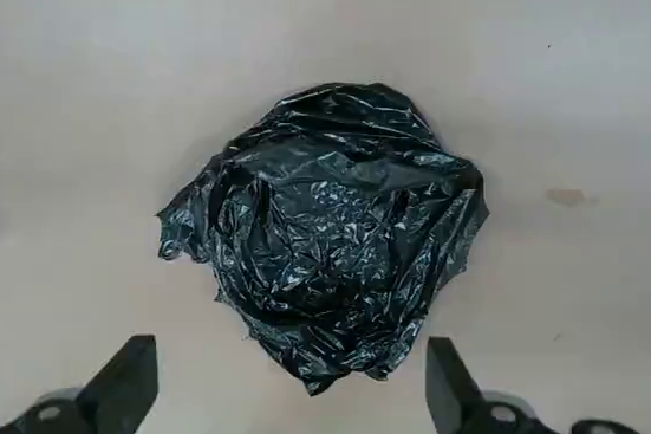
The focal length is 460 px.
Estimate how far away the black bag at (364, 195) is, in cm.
57.3
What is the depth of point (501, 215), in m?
0.605
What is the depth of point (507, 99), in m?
0.565
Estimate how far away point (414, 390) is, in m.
0.679
